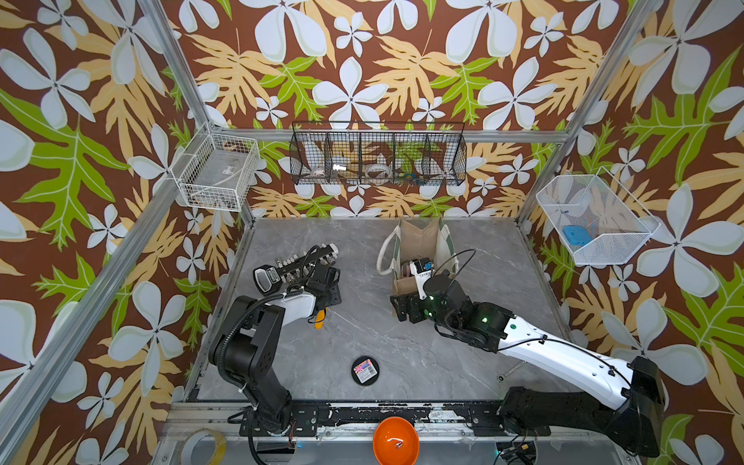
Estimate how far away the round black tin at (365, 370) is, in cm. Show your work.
Real size ≈ 8.2 cm
Opposite edges: (351, 370), (379, 370)
Apparent size = 379 - 351 = 28 px
Focal length ≈ 280 px
Depth = focal length * real size / apparent size = 280 * 8.2 / 28 = 82.0 cm
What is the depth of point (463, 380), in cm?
82.3
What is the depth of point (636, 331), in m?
0.713
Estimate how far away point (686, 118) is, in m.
0.599
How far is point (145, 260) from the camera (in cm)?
68.2
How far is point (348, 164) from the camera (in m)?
1.011
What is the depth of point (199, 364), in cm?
89.7
